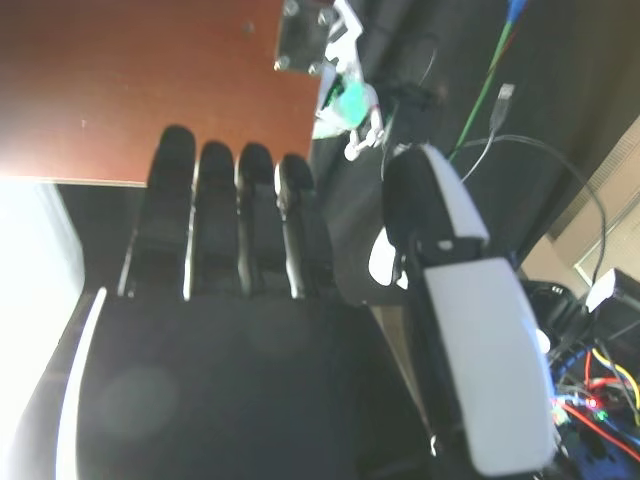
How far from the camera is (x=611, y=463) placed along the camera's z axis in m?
0.258

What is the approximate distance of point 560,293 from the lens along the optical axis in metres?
0.425

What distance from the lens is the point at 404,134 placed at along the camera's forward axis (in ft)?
1.314

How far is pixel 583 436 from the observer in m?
0.271
